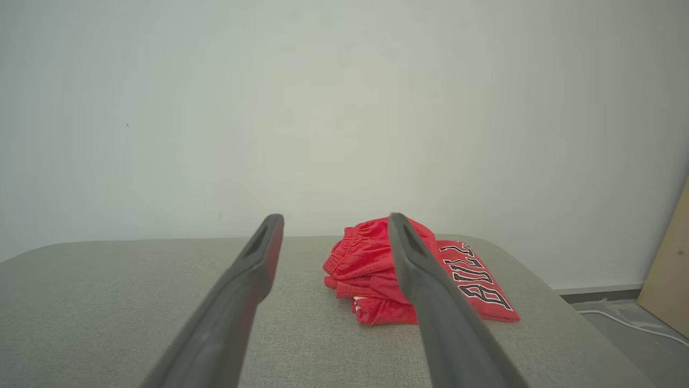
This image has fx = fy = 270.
Depth comparison of point <100, 123> and point <65, 323>: the farther is point <100, 123>.
Depth-wise, of point <617, 172> and point <226, 354>, the nearer is point <226, 354>.
The distance of point <614, 129> from point <65, 323> is about 114.3 cm.
Point <614, 129> lies at roughly 61.9 cm from the camera.
The 3D distance between point <148, 165> and point <449, 166> comes to 74.1 cm.
